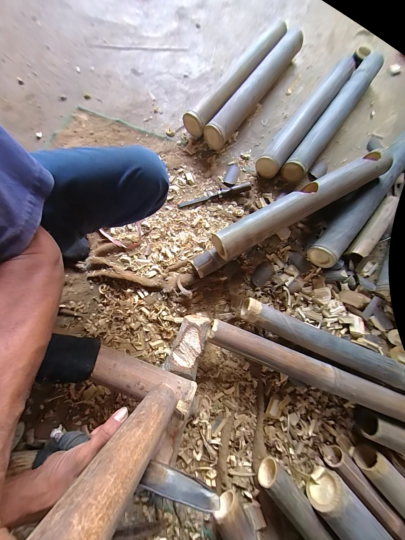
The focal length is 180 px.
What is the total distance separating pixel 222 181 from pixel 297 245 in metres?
0.314

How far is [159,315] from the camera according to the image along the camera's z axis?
1.651ft

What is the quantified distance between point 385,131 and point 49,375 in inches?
48.61

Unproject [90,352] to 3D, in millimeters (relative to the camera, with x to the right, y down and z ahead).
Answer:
(-237, 175, 387)

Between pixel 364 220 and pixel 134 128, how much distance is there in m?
0.781

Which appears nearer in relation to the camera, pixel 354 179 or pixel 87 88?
pixel 354 179

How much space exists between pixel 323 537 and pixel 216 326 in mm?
455

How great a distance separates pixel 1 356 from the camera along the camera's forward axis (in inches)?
6.51

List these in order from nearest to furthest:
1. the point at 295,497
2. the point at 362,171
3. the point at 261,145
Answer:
1. the point at 295,497
2. the point at 362,171
3. the point at 261,145

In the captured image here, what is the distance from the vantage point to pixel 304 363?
414mm

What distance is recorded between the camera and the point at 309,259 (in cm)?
55.3

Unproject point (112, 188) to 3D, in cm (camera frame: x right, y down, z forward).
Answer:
(-15.1, -13.6, 30.8)

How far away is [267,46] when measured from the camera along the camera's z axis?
0.642 meters

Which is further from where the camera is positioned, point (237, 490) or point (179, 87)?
point (179, 87)

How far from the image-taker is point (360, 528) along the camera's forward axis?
13.90 inches

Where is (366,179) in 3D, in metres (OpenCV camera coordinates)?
(0.441, -0.245, 0.494)

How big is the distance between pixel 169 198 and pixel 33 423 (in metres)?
0.694

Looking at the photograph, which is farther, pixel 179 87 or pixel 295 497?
pixel 179 87

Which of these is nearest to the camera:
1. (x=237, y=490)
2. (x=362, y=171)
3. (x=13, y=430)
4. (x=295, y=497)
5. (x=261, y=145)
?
(x=13, y=430)

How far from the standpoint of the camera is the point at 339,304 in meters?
0.520

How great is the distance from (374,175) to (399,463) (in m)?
0.696

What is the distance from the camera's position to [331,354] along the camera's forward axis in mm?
429

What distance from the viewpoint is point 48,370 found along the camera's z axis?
1.199 feet
